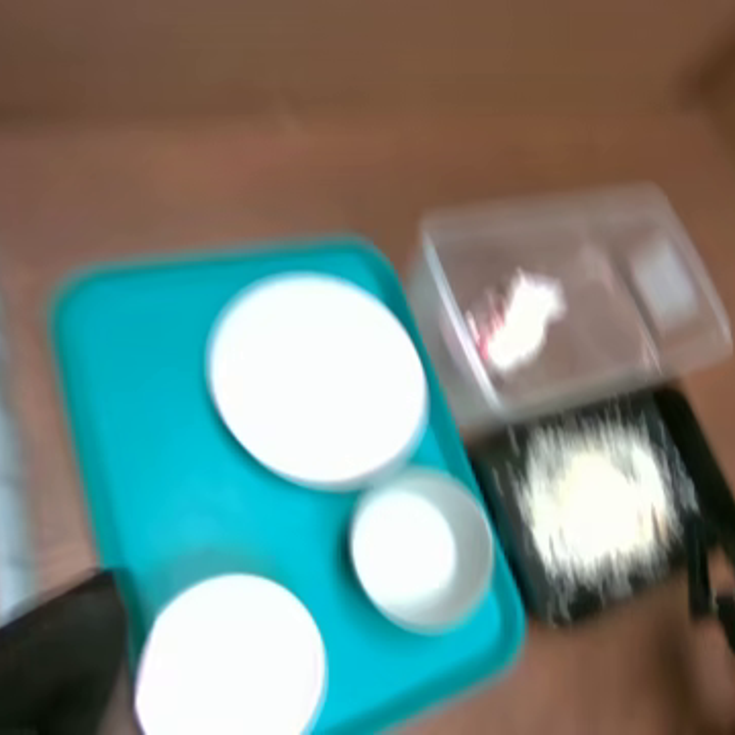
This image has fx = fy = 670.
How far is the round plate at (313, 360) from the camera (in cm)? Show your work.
Real span ≈ 19.4 cm
Opposite edges: (264, 280), (369, 479)
Span in pixels = √((369 - 264)² + (479 - 280)²) = 225 px
Depth = focal length · real span / span in pixels = 670 · 19.4 / 225 = 57.8 cm
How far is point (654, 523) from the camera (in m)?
0.673
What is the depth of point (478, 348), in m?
0.653
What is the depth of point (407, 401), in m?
0.600
